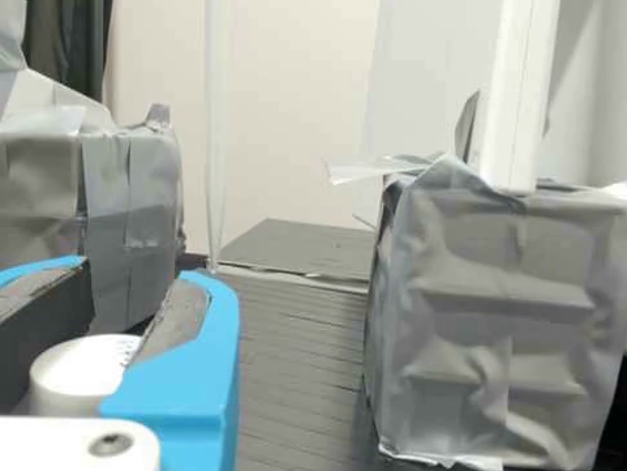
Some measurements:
> In the actual world, the surface at (74,287) is how far from the surface at (61,321)?
0.9 centimetres
> Estimate the camera's range to the surface at (455,419).
23.7 centimetres
> What is the depth separation between the surface at (74,287) and the surface at (604,298), the farther of the two?
9.8 centimetres
